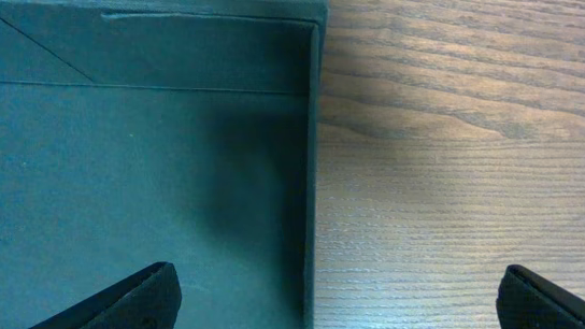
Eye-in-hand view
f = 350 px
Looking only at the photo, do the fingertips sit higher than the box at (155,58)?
No.
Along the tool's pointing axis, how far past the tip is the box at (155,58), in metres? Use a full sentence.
The remaining forward travel before the fingers are even with the box at (155,58) is 0.092 metres.
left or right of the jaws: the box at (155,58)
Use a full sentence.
To reach the box at (155,58), the hand has to go left.
